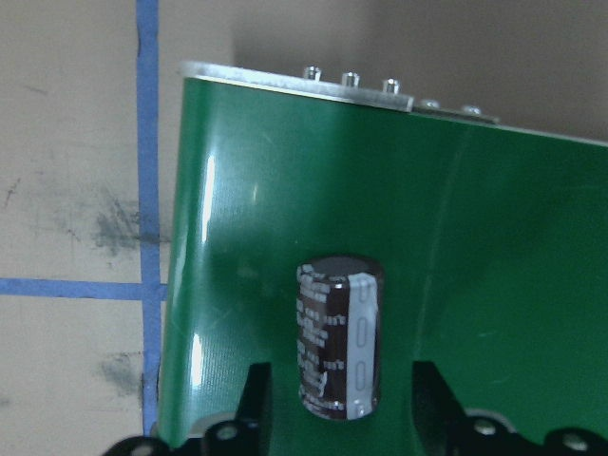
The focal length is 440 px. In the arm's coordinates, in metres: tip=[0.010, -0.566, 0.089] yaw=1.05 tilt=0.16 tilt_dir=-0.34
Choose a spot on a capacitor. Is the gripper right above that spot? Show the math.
Capacitor: pixel (340, 336)
Where the gripper would land: (339, 383)
Offset right in the image ≈ 0.000 m
Offset up in the image ≈ 0.020 m
Image right, in the arm's axes = (cos(yaw), sin(yaw)) = (cos(1.05), sin(1.05)) = (0.498, 0.867)
Image up, in the arm's axes = (-sin(yaw), cos(yaw)) = (-0.867, 0.498)
Move = offset right * image right + offset up * image up = 0.000 * (0.498, 0.867) + 0.020 * (-0.867, 0.498) = (-0.017, 0.010) m
Goal = tip + move = (0.010, -0.566) + (-0.017, 0.010) = (-0.007, -0.556) m
Distance to move = sqrt((-0.017)^2 + 0.010^2) = 0.01972 m
Lined up (within 0.02 m)? 0.01972 < 0.02, so yes
